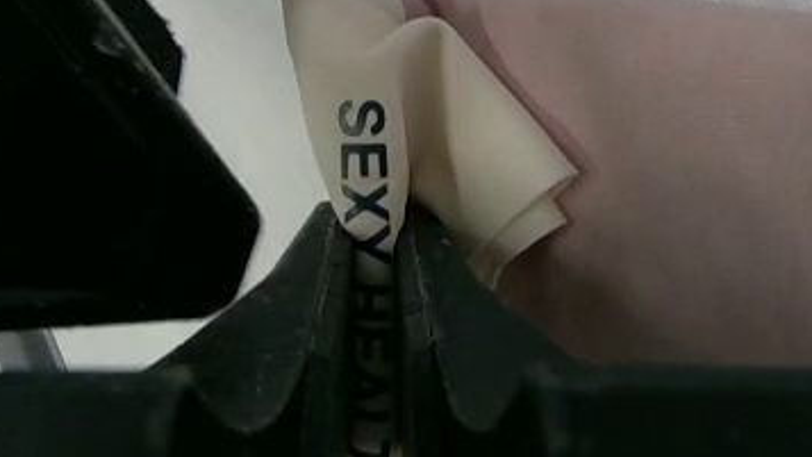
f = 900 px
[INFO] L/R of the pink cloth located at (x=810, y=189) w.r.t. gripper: right
